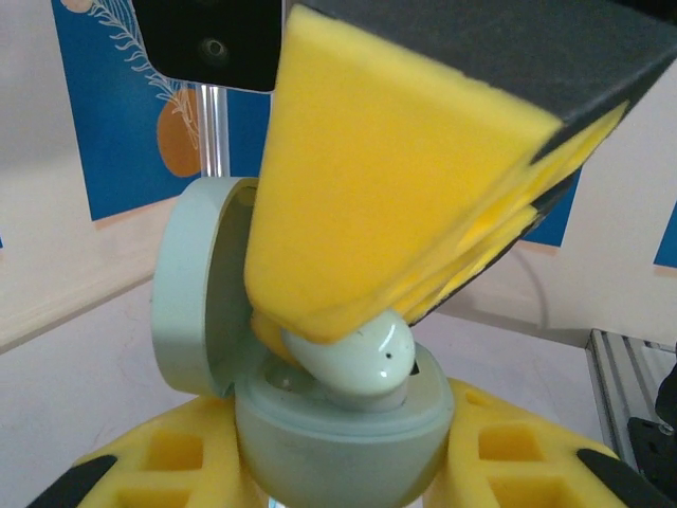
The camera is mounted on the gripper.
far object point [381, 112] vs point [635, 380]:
point [635, 380]
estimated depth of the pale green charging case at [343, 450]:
5.7 cm
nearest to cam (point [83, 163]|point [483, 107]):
point [483, 107]
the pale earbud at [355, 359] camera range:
5.7 cm
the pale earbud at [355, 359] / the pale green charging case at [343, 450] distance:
1.3 cm
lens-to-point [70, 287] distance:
62.1 cm
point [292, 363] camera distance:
6.9 cm
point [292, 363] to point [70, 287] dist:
68.1 cm
